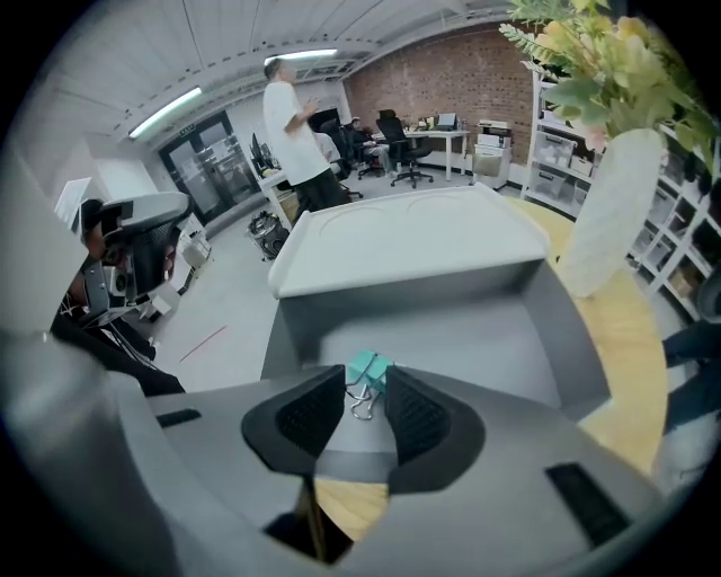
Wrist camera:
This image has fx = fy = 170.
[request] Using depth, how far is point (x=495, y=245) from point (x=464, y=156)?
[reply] 321 cm.
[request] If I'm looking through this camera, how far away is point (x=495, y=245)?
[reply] 12 cm.
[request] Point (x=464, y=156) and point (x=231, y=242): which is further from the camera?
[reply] Point (x=231, y=242).
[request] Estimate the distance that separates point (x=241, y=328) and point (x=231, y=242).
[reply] 219 cm.
